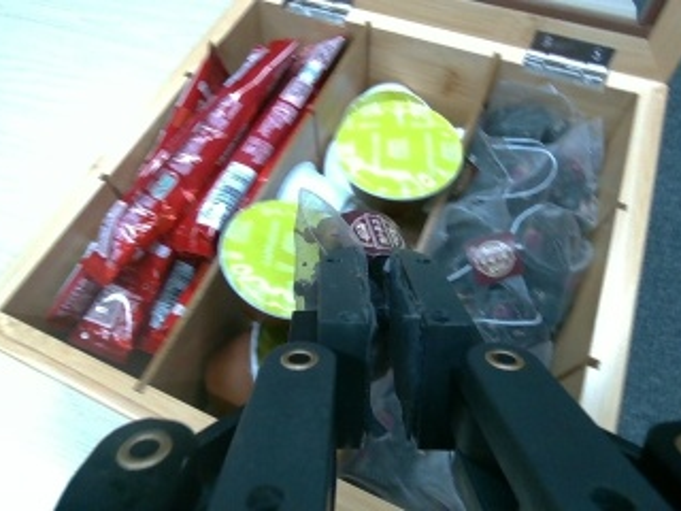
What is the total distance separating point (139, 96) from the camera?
33.2cm

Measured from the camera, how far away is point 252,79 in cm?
21.7

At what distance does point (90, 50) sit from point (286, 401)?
0.394 m

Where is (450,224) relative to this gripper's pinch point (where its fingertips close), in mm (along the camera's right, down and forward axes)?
(40, -20, 88)

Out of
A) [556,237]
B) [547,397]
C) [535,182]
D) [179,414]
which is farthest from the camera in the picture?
[535,182]

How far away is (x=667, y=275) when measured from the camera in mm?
972

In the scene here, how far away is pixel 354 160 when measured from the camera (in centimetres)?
19.0

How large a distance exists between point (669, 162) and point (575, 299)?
3.835 feet

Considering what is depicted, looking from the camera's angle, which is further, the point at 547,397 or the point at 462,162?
the point at 462,162

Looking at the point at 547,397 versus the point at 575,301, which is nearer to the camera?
the point at 547,397

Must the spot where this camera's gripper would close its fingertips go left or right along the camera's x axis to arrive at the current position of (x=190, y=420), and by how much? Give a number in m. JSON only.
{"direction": "left", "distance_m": 0.057}

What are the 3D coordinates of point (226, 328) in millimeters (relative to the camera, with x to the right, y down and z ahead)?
(-50, 32, 202)

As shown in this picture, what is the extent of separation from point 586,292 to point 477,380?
143mm

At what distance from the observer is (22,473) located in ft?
0.706

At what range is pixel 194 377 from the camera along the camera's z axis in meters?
0.190

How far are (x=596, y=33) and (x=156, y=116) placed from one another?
21.4 cm

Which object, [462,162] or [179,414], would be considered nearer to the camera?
[179,414]

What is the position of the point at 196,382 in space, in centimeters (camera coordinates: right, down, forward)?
(-6.0, 5.3, 19.2)

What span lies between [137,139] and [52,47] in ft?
0.752

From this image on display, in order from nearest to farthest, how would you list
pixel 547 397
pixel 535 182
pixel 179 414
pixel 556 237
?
pixel 547 397, pixel 179 414, pixel 556 237, pixel 535 182

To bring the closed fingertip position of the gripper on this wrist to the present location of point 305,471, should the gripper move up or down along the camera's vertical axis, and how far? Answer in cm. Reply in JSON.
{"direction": "down", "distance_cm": 1.8}

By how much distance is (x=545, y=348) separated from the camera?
19.5cm

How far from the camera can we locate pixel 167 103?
22.2 cm

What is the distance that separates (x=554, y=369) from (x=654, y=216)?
41.74 inches

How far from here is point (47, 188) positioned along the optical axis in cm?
29.4

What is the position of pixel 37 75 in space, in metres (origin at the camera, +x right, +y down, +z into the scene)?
(-0.231, -0.137, 0.345)

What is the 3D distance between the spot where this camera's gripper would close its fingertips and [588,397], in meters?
0.094
